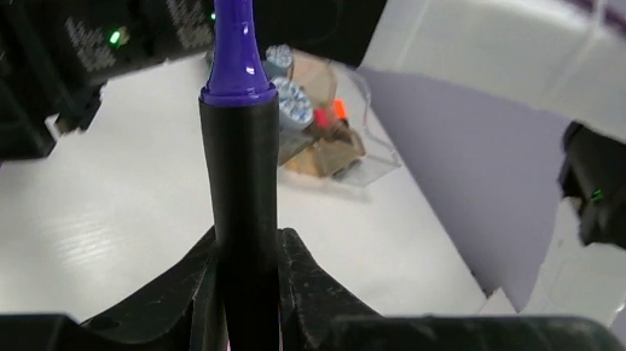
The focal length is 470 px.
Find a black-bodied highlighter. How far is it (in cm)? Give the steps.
Pixel: (245, 191)
Opposite edges: (209, 174), (276, 174)
Span in the image = 276 - 209 = 67 px
Actual span: about 1.4 cm
Distance = focal length * actual span / span in the image = 470 * 1.4 / 67 = 9.8 cm
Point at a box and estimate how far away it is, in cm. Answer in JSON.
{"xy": [348, 147], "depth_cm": 55.6}
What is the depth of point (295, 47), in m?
0.249
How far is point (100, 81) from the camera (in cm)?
28.4
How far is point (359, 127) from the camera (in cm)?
75.6
